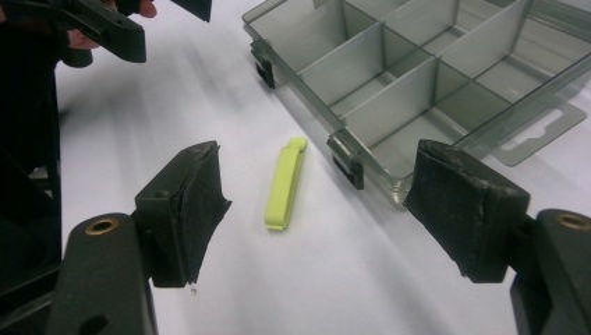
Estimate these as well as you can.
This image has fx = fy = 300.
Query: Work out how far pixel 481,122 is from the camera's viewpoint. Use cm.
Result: about 15.9 cm
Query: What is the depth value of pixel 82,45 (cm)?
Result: about 24.4 cm
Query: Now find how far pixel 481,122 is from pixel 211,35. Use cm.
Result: about 28.5 cm
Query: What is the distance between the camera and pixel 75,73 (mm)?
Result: about 400 mm
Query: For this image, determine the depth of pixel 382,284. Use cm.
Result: about 15.1 cm
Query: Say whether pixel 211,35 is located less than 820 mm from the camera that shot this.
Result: yes
